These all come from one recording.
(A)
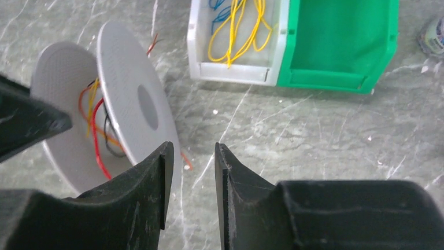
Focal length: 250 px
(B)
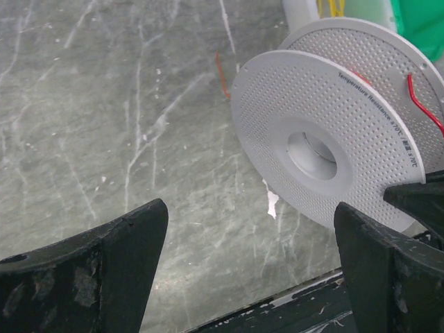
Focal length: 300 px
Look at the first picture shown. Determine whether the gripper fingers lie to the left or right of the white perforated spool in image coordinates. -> right
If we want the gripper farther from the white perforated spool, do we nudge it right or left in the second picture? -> left
